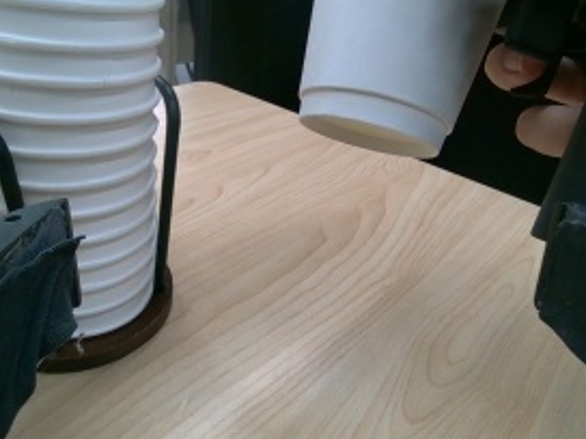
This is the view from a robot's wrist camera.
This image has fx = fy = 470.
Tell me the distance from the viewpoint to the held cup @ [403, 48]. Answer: 16.0 centimeters.
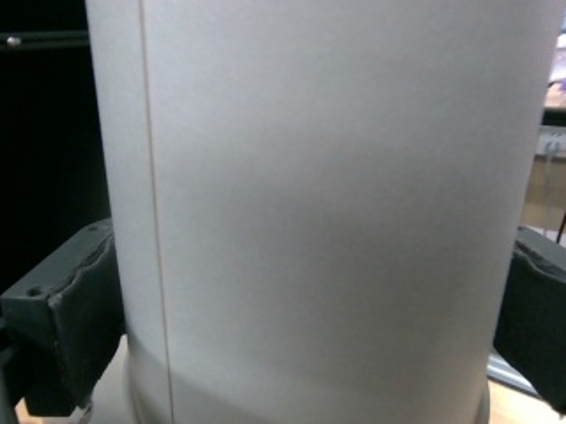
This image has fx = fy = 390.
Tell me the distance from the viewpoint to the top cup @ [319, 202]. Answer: 4.7 centimeters.
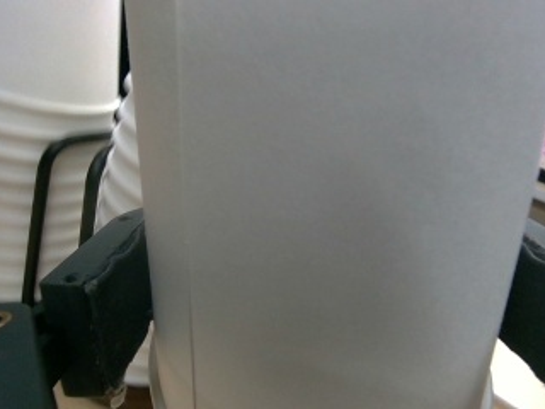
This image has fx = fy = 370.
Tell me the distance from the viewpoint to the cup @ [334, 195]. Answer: 5.0 centimeters.
